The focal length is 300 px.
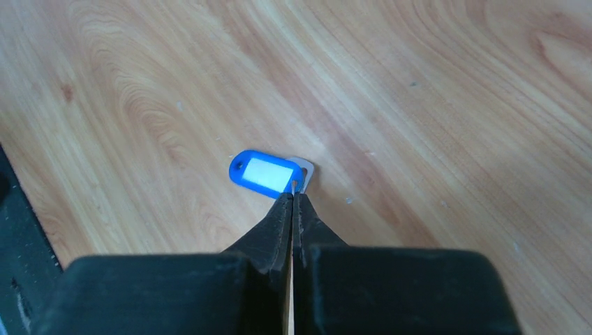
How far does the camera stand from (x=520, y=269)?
0.126 m

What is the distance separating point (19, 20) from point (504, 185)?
0.397 m

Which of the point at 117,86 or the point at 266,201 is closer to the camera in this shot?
the point at 266,201

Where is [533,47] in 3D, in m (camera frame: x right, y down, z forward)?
(0.098, -0.048, 0.120)

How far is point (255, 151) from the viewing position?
0.173m

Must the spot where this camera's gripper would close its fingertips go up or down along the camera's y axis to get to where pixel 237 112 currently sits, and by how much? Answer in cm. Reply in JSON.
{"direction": "up", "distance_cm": 5.0}

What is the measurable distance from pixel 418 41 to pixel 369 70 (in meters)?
0.025

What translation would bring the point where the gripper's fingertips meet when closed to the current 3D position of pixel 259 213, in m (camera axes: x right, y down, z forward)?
(-0.014, 0.010, 0.029)

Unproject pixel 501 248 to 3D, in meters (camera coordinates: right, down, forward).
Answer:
(0.091, 0.036, 0.129)

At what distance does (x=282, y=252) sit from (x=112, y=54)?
22.3 cm

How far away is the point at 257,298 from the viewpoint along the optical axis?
4.6cm

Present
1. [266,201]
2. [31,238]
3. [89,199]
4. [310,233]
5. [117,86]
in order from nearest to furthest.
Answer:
[310,233], [266,201], [117,86], [89,199], [31,238]

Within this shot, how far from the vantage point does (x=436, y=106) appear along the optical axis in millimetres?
136

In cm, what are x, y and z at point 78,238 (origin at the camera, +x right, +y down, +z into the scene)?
(-18.4, 6.2, 25.5)

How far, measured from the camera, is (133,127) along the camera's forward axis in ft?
0.717

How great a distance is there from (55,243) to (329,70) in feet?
0.939

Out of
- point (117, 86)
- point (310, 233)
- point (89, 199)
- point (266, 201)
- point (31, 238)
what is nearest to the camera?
point (310, 233)

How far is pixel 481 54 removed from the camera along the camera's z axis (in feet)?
0.419

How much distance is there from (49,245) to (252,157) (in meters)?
0.240

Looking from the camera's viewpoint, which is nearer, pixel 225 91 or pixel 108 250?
pixel 225 91

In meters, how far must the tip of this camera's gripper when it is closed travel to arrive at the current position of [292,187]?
0.014

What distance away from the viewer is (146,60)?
0.687ft

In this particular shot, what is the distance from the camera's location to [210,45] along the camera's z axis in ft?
0.610

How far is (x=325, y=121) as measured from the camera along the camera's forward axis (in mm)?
158

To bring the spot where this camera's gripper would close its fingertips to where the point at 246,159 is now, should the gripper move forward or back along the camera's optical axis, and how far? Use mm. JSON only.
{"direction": "forward", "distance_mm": 22}

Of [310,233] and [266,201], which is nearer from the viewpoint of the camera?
[310,233]

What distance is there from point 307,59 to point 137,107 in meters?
0.133
